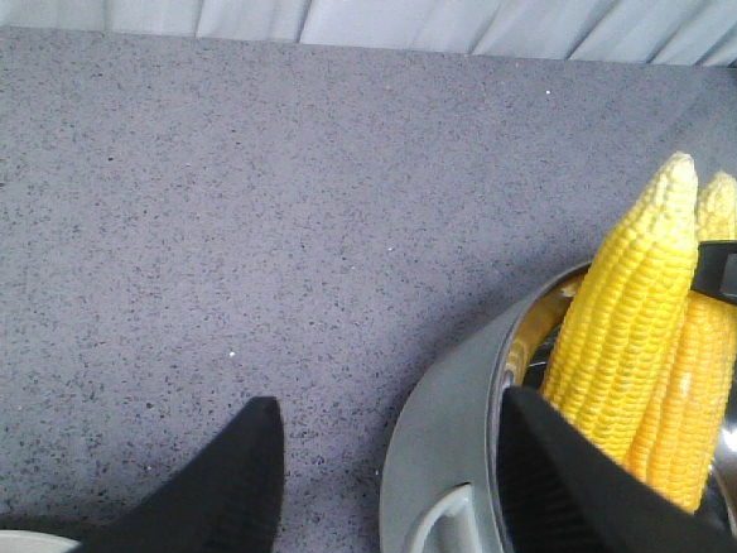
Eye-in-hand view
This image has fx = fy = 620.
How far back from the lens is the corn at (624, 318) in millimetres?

~268 mm

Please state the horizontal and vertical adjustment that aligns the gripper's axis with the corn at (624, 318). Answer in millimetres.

Right 102 mm, then down 45 mm

